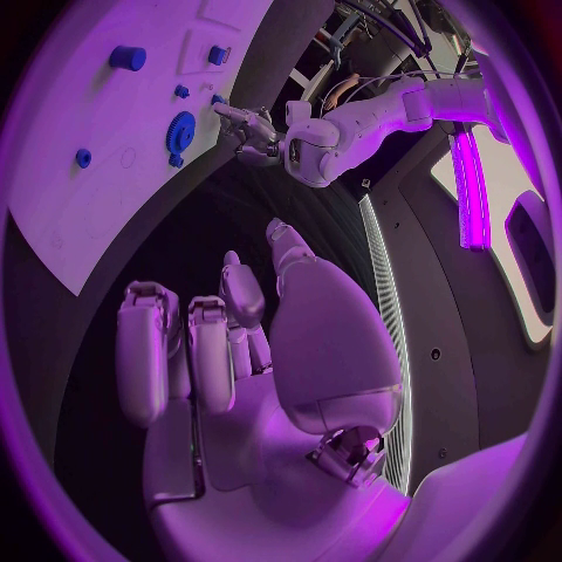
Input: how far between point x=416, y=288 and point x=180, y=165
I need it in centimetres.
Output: roughly 184.0 centimetres
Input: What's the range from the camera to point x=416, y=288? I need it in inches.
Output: roughly 47.1 inches
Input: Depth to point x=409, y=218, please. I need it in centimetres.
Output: roughly 155.8 centimetres
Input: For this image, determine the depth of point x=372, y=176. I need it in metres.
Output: roughly 2.546 metres
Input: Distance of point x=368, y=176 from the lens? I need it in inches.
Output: roughly 102.2 inches
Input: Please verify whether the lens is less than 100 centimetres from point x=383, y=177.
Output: no
